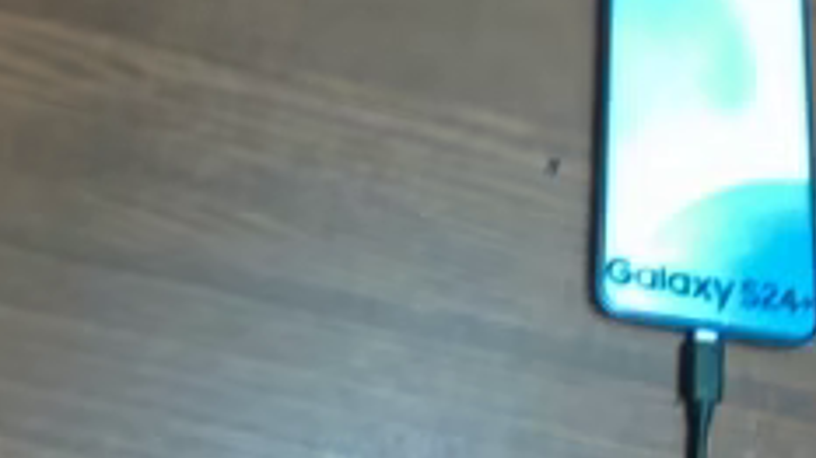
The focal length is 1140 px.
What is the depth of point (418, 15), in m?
0.396
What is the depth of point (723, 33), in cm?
40.2
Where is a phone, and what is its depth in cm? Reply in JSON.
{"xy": [709, 263], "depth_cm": 36.6}
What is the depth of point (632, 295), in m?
0.359
